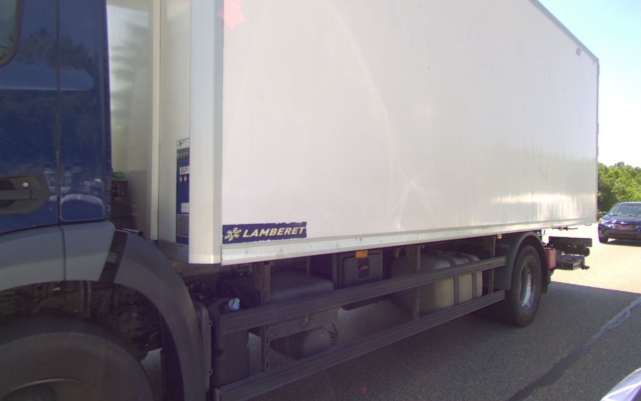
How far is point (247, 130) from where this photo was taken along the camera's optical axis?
6.93 ft

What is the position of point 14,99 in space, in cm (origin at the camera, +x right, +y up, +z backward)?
(-119, 38, -148)

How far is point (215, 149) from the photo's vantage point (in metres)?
2.20

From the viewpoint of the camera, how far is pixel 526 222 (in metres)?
4.87

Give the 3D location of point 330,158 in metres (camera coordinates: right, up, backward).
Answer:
(0.07, 0.26, -2.58)

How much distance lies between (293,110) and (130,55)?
0.92m

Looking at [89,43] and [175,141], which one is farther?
[175,141]

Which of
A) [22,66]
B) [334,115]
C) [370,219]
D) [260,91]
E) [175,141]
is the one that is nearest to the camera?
[22,66]

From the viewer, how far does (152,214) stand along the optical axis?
2555 millimetres

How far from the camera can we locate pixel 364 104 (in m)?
2.80

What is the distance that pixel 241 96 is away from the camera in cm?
205

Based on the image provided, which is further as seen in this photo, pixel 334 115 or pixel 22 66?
pixel 334 115

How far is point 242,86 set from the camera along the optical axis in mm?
2018

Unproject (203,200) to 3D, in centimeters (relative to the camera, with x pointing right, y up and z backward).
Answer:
(-63, 0, -210)

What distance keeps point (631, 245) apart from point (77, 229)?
746 inches

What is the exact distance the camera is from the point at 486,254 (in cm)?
494

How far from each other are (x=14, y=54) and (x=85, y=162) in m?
0.58

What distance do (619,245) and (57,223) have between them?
60.3ft

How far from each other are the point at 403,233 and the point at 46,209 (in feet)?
7.50

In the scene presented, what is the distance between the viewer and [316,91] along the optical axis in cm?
250

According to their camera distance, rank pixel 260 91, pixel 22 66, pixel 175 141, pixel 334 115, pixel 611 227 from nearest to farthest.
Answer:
pixel 22 66 → pixel 260 91 → pixel 175 141 → pixel 334 115 → pixel 611 227

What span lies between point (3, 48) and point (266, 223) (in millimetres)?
1446

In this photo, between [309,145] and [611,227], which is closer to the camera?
[309,145]
